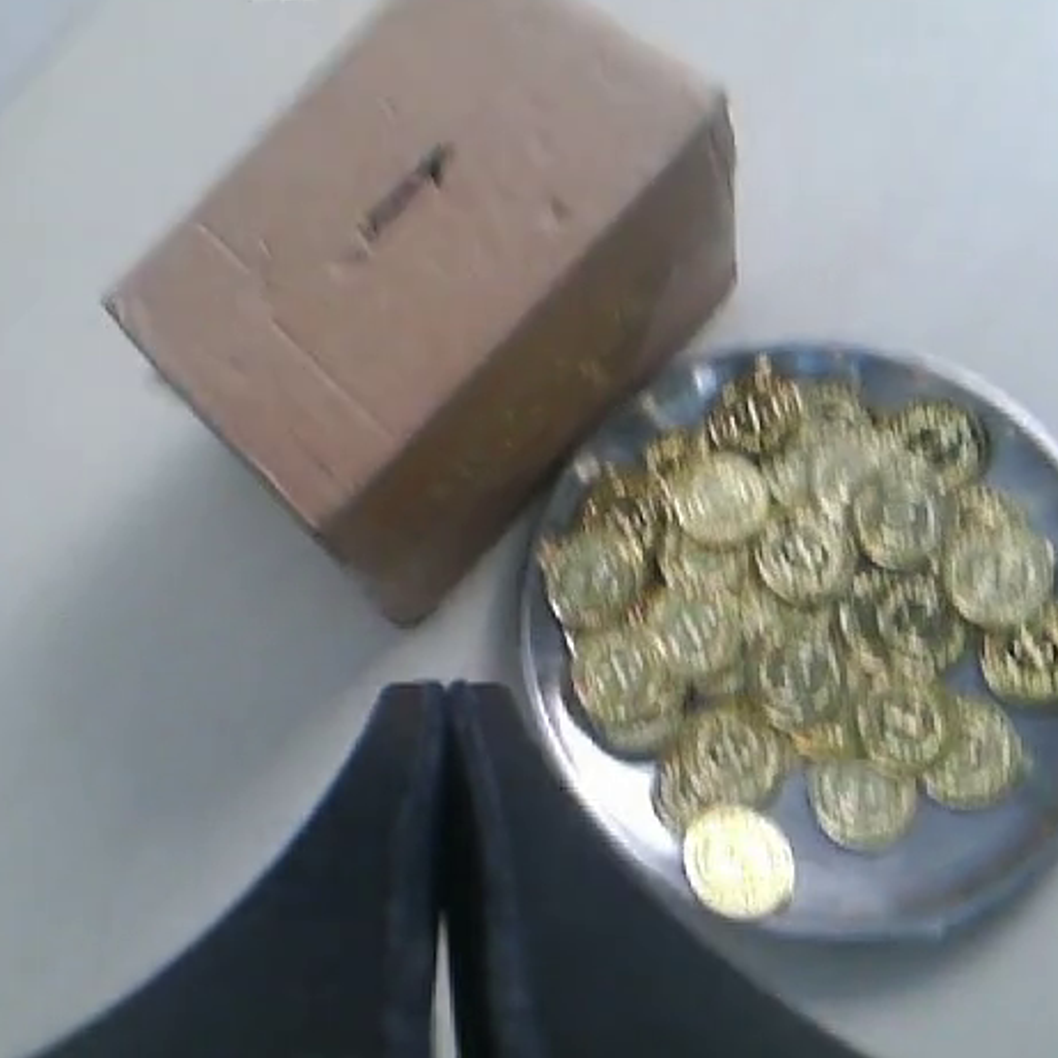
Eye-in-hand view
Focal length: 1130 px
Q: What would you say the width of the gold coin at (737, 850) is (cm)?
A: Approximately 3.5 cm.
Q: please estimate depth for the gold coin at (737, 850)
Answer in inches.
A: Approximately 14.9 in.
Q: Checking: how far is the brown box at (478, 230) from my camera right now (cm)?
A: Approximately 38.0 cm.
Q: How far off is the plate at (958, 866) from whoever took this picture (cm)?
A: Approximately 36.1 cm.
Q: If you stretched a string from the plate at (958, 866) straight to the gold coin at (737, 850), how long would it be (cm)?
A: Approximately 6.7 cm.
